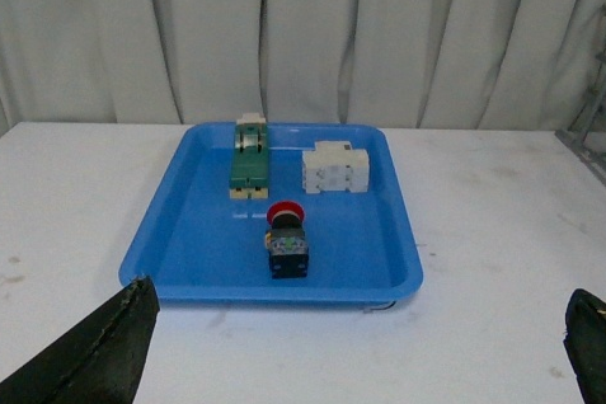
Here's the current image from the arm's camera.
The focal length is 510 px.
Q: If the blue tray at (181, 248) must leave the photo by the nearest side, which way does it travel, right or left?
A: left
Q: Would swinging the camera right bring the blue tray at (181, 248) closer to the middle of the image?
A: no
